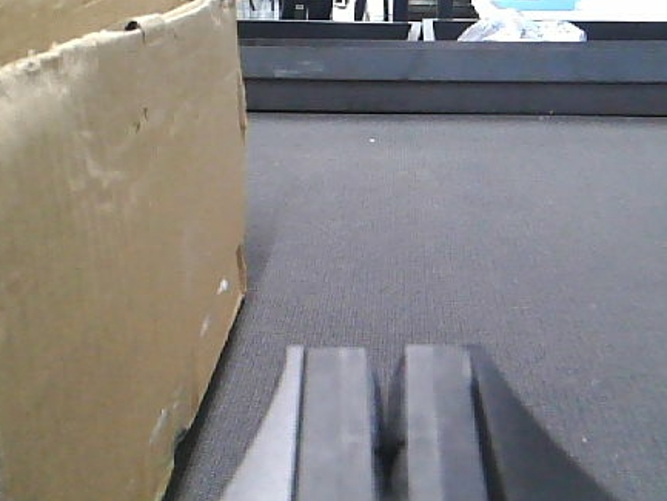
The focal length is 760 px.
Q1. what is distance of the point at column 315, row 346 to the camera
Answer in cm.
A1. 42.9 cm.

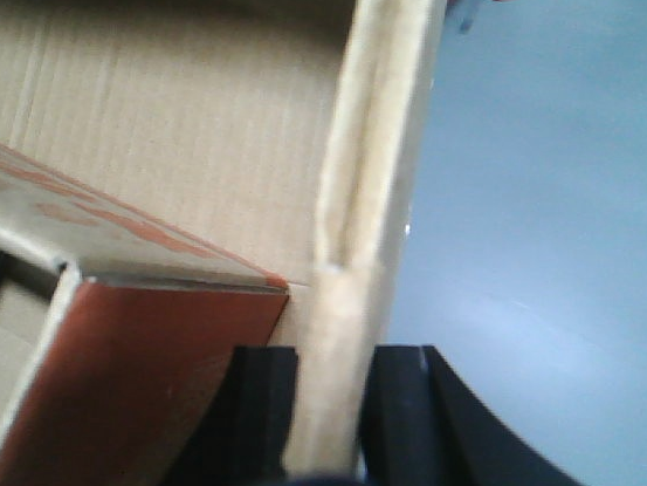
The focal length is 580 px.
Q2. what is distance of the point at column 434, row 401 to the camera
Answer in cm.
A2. 9.5 cm.

